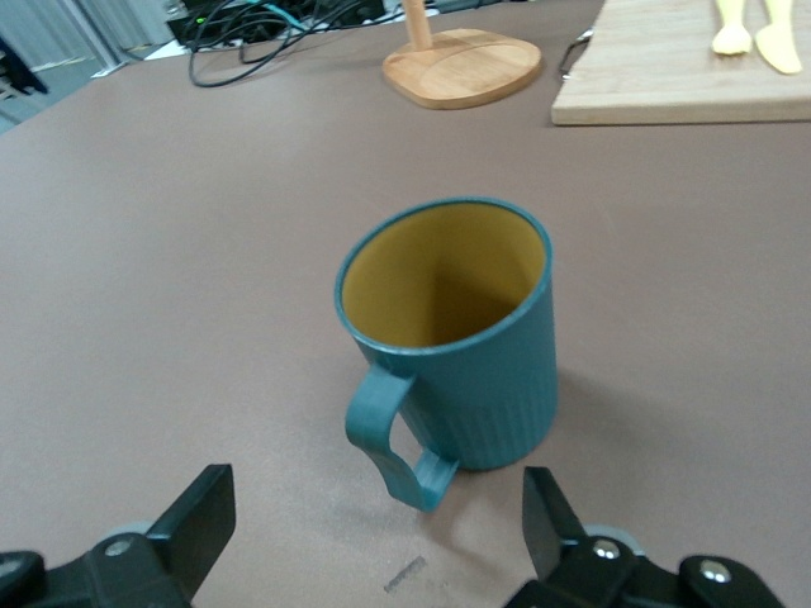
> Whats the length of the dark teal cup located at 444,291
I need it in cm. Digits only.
12.1
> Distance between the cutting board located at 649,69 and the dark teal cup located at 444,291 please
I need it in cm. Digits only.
31.5
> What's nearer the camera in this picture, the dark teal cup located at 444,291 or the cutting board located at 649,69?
dark teal cup
